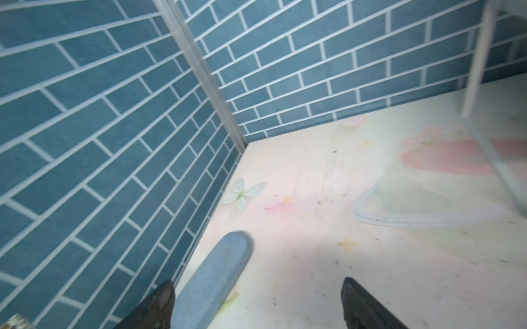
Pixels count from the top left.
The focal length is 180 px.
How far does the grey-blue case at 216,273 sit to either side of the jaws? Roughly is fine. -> 6 centimetres left or so.
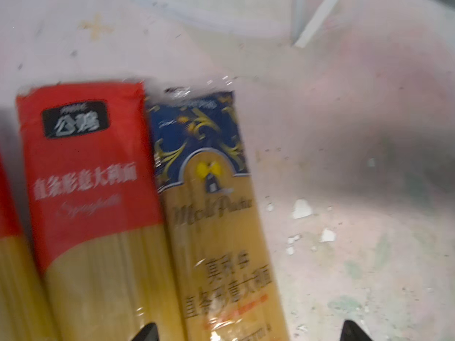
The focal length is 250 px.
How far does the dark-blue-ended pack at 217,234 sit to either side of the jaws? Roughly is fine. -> 2 centimetres left or so.
